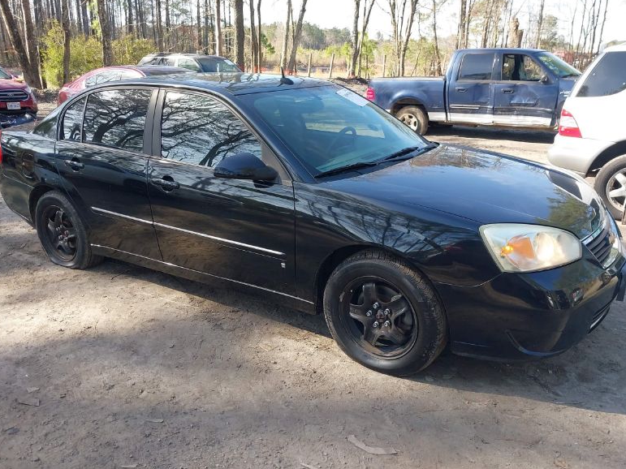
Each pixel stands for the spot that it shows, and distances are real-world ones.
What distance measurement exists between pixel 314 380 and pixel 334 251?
764mm

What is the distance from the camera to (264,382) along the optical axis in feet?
10.6

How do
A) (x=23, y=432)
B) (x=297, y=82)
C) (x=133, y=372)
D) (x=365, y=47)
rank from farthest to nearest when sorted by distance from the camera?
(x=365, y=47), (x=297, y=82), (x=133, y=372), (x=23, y=432)

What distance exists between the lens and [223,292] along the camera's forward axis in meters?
4.44

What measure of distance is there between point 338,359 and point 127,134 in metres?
2.34

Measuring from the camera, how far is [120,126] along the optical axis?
432 centimetres

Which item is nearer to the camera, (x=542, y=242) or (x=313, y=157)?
(x=542, y=242)

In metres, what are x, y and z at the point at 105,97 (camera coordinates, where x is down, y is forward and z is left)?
(-1.11, 4.50, 1.68)

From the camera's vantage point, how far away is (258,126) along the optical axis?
360 centimetres

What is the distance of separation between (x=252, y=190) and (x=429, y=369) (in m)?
1.55

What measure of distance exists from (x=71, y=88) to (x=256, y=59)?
60.6 feet

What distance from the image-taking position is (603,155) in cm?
611

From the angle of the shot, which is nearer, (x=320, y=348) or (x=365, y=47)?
(x=320, y=348)

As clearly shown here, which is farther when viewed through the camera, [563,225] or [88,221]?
[88,221]

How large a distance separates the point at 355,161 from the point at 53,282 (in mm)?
2821

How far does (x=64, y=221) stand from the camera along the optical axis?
16.0 ft

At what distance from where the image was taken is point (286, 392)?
313cm

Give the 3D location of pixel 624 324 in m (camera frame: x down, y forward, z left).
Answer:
(0.62, 3.78, -2.12)

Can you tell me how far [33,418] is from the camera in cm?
296

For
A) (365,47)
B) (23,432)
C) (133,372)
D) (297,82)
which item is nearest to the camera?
(23,432)

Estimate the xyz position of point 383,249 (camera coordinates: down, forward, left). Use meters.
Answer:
(0.08, 3.07, -0.39)

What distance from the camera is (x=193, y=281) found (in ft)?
14.2

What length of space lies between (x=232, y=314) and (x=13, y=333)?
1.52 m
